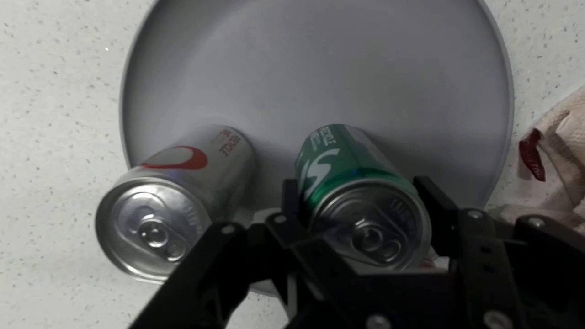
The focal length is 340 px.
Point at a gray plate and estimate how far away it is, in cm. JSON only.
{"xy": [275, 67], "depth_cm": 22.8}
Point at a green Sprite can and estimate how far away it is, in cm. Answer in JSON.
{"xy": [364, 207], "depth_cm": 13.7}
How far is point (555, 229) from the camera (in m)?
0.115
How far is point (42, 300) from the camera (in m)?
0.289
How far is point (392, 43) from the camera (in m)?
0.222
